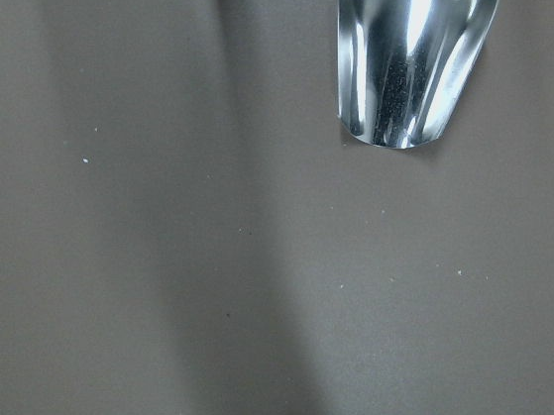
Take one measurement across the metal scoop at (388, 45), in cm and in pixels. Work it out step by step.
True size ≈ 9.2 cm
Edge pixels: (337, 45), (482, 45)
Apparent size = 482 - 337 = 145 px
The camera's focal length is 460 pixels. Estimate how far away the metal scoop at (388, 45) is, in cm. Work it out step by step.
Distance from the camera = focal length · true size / apparent size = 460 · 9.2 / 145 = 29.2 cm
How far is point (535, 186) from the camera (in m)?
0.320
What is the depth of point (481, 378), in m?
0.327
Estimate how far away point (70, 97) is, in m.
0.322
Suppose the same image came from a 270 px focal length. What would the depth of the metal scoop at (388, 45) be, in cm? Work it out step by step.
Distance from the camera = focal length · true size / apparent size = 270 · 9.2 / 145 = 17.1 cm
